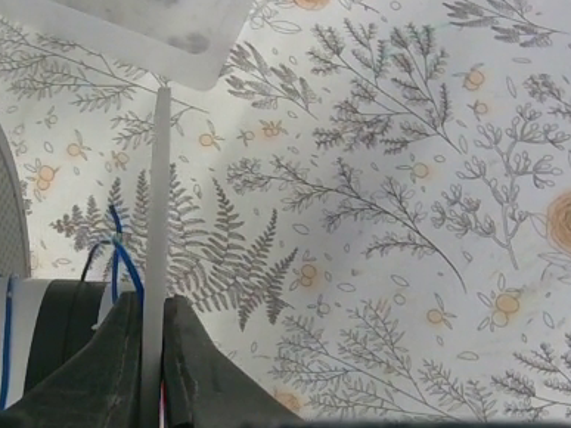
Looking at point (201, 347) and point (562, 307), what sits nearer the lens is point (201, 347).
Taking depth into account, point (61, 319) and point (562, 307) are 331 millimetres apart.
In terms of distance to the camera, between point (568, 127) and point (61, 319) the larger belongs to point (568, 127).
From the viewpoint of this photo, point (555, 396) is 403 millimetres away.
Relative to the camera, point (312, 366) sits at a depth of 396 millimetres.
